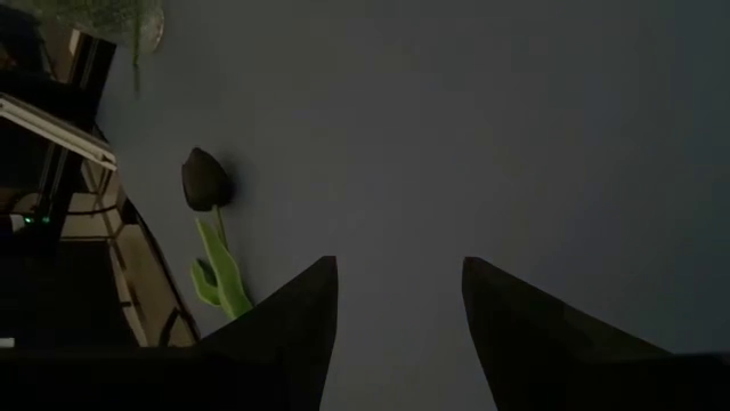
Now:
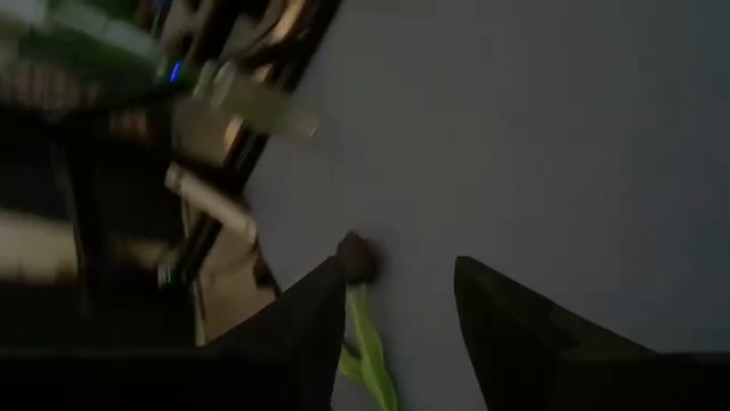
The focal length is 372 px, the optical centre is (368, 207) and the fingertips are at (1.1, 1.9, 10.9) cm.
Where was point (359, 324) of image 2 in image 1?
[209, 248]
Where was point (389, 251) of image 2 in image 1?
[242, 171]
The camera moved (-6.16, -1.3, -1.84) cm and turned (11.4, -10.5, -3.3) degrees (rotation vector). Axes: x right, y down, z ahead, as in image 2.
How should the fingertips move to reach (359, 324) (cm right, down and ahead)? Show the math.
Match in image 1: (209, 248)
Lens distortion: small
Corrected for the turn = (209, 248) rotated by (-11.4, 10.5, 3.3) degrees = (276, 314)
Parallax in x = 276 − 359 = -83 px
Pixels from centre = 276 − 368 = -92 px
Depth = (focal length × move right − pixels from centre × move ahead) / parallax = (372 × (-6.16) − (-92) × (-1.84)) / (-83) = (-2291.52 − 169.28) / (-83) = -2460.8 / (-83) = 29.6 cm
Right of the camera = (x − centre x) × depth / focal length = (359 − 368) × 29.6 / 372 = -0.7 cm
Down from the camera = (y − centre y) × depth / focal length = (324 − 207) × 29.6 / 372 = 9.3 cm
From the fingertips = (right, down, depth) − fingertips = (-0.7, 9.3, 29.6) − (1.1, 1.9, 10.9) = (-1.8, 7.4, 18.7) cm
If I closed now, would that point be between the fingertips? no
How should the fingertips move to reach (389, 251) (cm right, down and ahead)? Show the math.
Match in image 1: (242, 171)
Lens distortion: small
Corrected for the turn = (242, 171) rotated by (-11.4, 10.5, 3.3) degrees = (315, 240)
Parallax in x = 315 − 389 = -74 px
Pixels from centre = 315 − 368 = -53 px
Depth = (focal length × move right − pixels from centre × move ahead) / parallax = (372 × (-6.16) − (-53) × (-1.84)) / (-74) = (-2291.52 − 97.52) / (-74) = -2389.04 / (-74) = 32.3 cm
Right of the camera = (x − centre x) × depth / focal length = (389 − 368) × 32.3 / 372 = 1.8 cm
Down from the camera = (y − centre y) × depth / focal length = (251 − 207) × 32.3 / 372 = 3.8 cm
From the fingertips = (right, down, depth) − fingertips = (1.8, 3.8, 32.3) − (1.1, 1.9, 10.9) = (0.7, 1.9, 21.4) cm
If I closed now, would that point be between the fingertips? no
